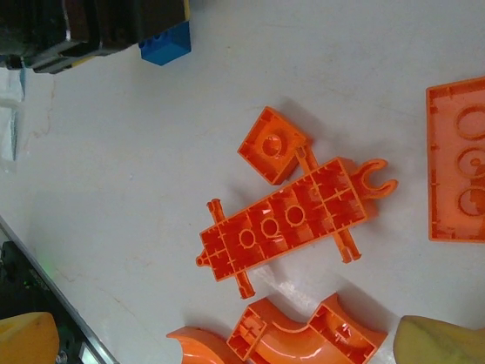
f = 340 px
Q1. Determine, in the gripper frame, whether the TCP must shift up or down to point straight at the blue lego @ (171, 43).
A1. up

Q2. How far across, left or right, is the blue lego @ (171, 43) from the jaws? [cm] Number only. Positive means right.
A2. -3.6

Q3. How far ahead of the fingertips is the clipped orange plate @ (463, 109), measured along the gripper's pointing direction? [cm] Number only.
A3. 7.0

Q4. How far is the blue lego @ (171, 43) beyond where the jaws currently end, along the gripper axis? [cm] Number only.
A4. 18.3

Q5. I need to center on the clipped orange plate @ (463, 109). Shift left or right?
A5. right

